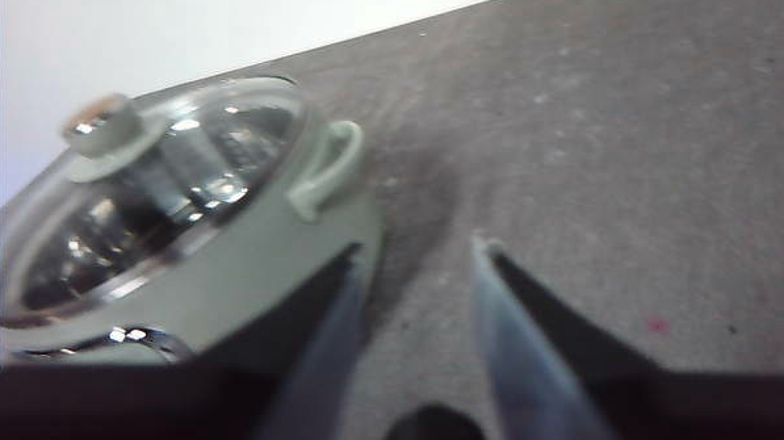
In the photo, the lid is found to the left of the gripper.
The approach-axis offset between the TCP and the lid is 31.2 centimetres.
